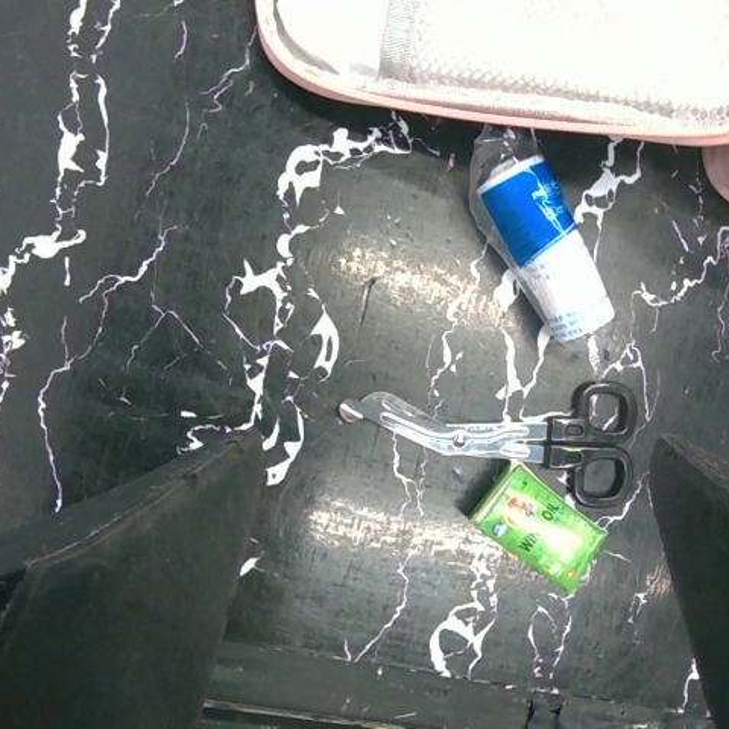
<question>Does the TCP fall short of the scissors after 20 centimeters along its heading?</question>
<answer>No</answer>
<question>Does the TCP fall short of the green packet after 3.2 centimeters along its heading?</question>
<answer>Yes</answer>
<question>Sideways, where's the green packet compared to the fingertips? Give it in cm.</question>
<answer>2.8 centimeters to the right</answer>
<question>Quick one: is the scissors leftward of the tool tip?</question>
<answer>No</answer>
